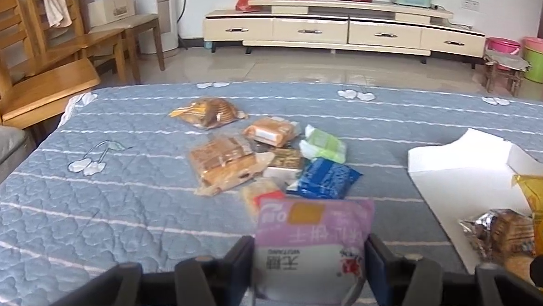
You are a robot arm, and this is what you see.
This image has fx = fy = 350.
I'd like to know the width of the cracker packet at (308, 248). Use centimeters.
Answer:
approx. 4.0 cm
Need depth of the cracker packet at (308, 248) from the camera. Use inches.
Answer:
approx. 4.8 in
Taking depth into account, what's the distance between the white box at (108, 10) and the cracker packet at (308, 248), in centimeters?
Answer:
approx. 221.5 cm
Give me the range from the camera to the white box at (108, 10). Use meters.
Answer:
approx. 1.693 m
